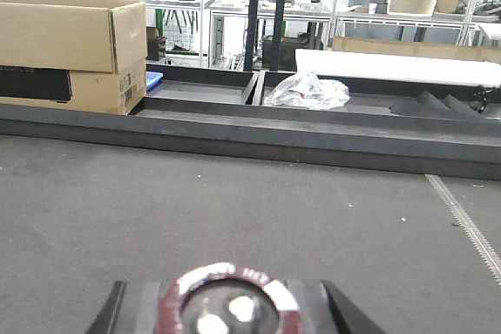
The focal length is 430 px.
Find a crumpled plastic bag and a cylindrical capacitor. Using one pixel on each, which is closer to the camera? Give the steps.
Crumpled plastic bag: at (304, 90), depth ~ 162.0 cm
Cylindrical capacitor: at (228, 324), depth ~ 8.7 cm
Depths: 8.7 < 162.0
Closer: cylindrical capacitor
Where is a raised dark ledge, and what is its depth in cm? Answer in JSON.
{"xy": [205, 131], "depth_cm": 97.3}
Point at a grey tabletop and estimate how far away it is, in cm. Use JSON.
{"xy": [57, 218], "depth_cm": 74.2}
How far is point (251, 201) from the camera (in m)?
0.817
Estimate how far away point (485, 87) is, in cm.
174.4
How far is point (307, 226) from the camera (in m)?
0.749
